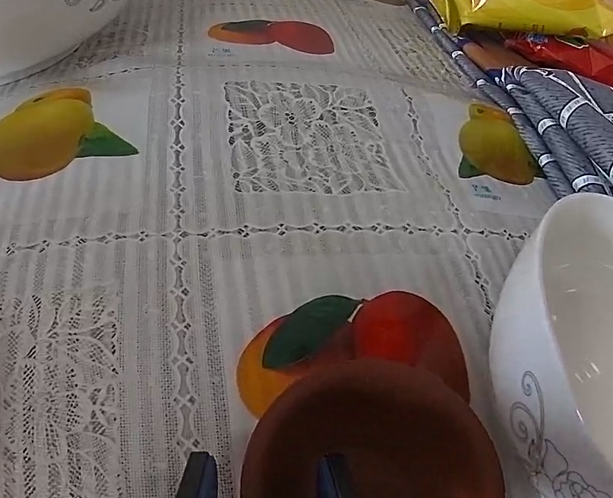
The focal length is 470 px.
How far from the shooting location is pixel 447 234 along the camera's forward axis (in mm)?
206

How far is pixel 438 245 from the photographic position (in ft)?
0.656

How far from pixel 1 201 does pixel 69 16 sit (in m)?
0.111

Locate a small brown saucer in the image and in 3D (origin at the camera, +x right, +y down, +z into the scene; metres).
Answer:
(395, 451), at (0.026, 0.056, 0.122)

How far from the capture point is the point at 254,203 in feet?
0.640

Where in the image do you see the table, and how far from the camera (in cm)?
(152, 276), 16.4 cm

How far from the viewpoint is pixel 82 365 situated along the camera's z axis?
0.453 ft

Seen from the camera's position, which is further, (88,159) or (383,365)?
(88,159)

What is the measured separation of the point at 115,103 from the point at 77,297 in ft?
0.377

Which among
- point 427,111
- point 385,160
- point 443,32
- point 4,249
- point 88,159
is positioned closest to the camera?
point 4,249

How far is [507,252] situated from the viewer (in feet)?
0.682

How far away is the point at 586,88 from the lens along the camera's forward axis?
26.4cm

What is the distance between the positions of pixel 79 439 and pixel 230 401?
0.166 feet

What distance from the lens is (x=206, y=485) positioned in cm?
9.5

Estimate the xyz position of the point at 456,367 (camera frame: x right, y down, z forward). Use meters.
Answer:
(0.056, 0.042, 0.164)

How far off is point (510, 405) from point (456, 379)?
41 mm

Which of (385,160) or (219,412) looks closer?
(219,412)

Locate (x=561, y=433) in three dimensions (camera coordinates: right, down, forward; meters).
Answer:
(0.065, 0.042, 0.097)

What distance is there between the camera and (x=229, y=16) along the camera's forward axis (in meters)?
0.313
